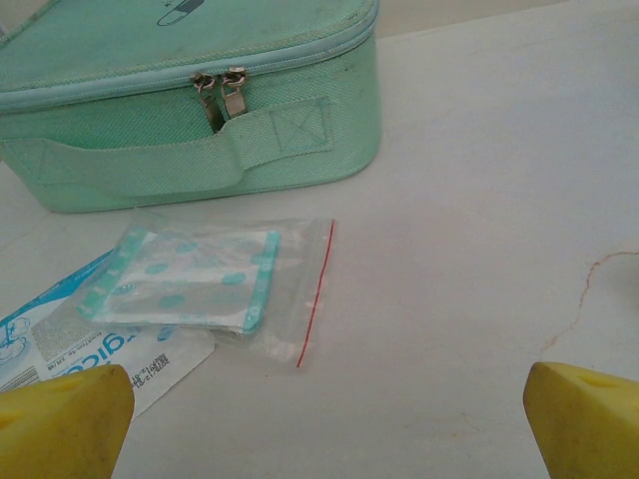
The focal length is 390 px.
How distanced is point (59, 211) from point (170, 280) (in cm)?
12.7

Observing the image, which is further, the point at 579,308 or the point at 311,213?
the point at 311,213

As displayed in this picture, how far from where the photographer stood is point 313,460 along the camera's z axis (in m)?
0.143

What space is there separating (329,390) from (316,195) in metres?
0.119

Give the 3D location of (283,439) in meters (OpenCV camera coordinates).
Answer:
(-0.014, 0.077, 0.150)

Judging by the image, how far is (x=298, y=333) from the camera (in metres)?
0.179

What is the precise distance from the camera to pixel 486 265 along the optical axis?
188 millimetres

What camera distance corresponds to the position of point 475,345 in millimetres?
162

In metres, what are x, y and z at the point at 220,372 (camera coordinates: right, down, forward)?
(-0.044, 0.059, 0.173)

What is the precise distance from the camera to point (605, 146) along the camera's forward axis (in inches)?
9.02

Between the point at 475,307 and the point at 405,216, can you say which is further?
the point at 405,216

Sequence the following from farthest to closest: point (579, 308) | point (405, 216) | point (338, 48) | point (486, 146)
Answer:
1. point (486, 146)
2. point (405, 216)
3. point (338, 48)
4. point (579, 308)

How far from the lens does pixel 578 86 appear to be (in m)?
0.273

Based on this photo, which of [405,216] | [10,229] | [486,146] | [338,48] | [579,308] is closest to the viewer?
[579,308]

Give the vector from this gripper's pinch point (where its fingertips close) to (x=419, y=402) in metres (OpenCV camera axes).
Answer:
(0.037, 0.029, 0.058)

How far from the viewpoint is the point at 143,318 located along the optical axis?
187 millimetres

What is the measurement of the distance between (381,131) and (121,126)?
0.165 m

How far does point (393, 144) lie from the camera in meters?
0.264

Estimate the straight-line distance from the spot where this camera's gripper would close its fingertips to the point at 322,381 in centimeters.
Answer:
7.3

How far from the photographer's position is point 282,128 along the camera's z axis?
0.211m

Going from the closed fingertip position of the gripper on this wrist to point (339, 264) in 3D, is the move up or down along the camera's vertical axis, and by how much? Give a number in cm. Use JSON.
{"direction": "up", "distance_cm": 2.1}

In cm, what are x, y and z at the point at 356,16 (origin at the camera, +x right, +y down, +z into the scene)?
(1.8, -10.9, 19.0)

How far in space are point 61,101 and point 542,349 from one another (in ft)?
0.830

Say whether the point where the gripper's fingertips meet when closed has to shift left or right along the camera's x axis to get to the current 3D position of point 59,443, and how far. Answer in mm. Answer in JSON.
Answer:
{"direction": "left", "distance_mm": 49}

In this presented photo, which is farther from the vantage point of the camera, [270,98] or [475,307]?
[270,98]

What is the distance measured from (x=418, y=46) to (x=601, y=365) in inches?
11.99

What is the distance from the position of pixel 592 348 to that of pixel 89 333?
0.228 m
